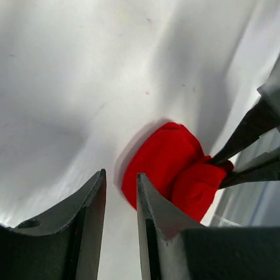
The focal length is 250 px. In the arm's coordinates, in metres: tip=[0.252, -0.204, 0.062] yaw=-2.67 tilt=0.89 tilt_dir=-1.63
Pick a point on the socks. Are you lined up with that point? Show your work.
Socks: at (168, 162)
Going straight down, the gripper lands at: (86, 160)
Error right in the picture ~ 0.072 m
Error up in the picture ~ -0.006 m
Picture right, in the arm's axes = (cos(yaw), sin(yaw)) = (cos(-2.67), sin(-2.67)) = (-0.891, -0.454)
Picture up, in the arm's axes = (-sin(yaw), cos(yaw)) = (0.454, -0.891)
Move = error right * picture right + error up * picture up = 0.072 * (-0.891, -0.454) + (-0.006) * (0.454, -0.891) = (-0.067, -0.027) m
New position = tip + move = (0.252, -0.204) + (-0.067, -0.027) = (0.185, -0.231) m
Length of the move = sqrt((-0.067)**2 + (-0.027)**2) = 0.072 m
Lined up (within 0.02 m)? 0.072 >= 0.02, so no
